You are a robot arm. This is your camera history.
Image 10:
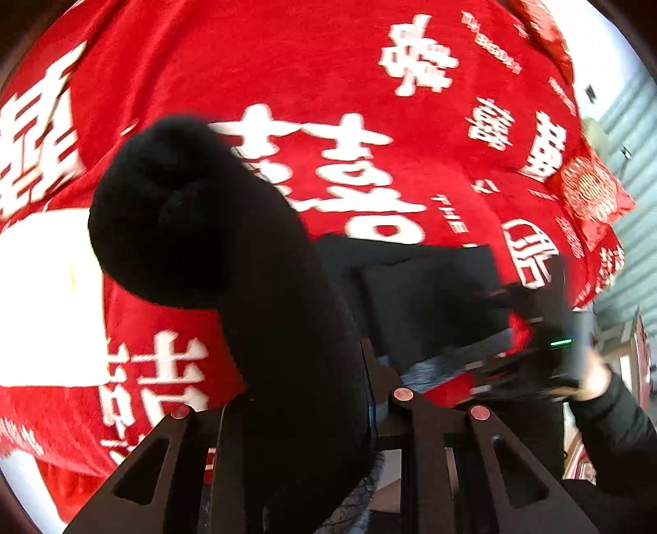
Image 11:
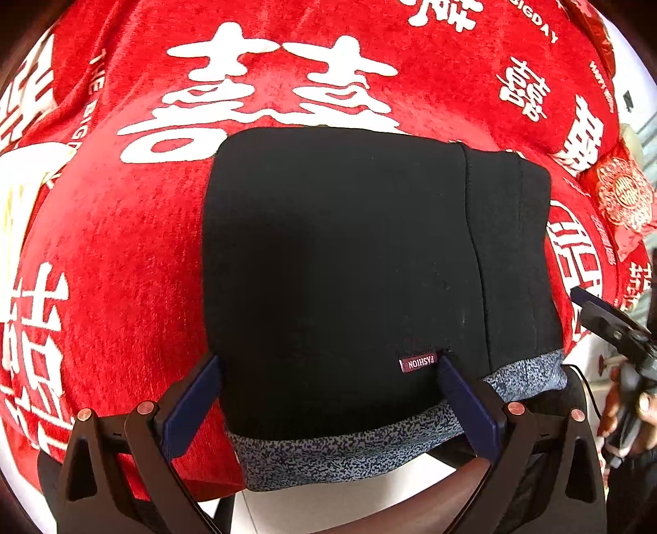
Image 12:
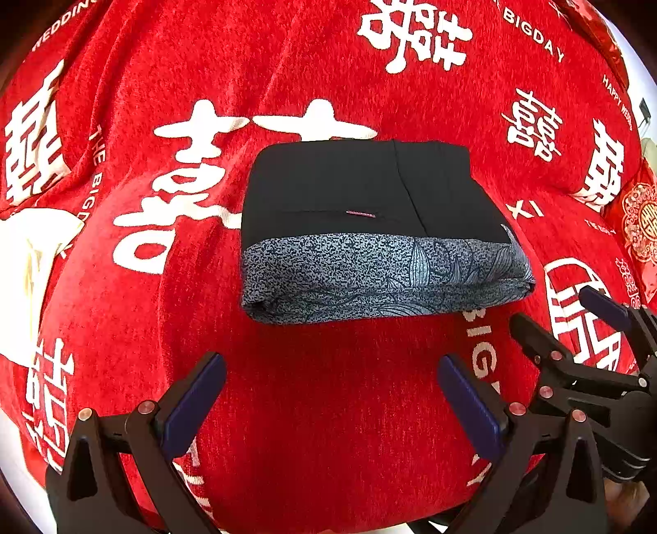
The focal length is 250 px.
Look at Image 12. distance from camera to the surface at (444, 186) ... 224mm.
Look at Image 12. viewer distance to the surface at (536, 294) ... 254mm.
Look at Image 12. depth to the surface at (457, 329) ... 212mm.
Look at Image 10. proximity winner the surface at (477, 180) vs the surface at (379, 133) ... The surface at (379, 133).
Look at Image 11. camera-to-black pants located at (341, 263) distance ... 113mm.
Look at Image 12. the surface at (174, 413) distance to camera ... 63mm.
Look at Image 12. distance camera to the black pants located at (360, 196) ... 198mm.
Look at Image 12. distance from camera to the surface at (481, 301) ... 219mm.
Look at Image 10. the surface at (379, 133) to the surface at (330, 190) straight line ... 195mm.
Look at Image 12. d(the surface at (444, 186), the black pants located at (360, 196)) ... 96mm.
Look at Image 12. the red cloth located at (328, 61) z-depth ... 258mm.
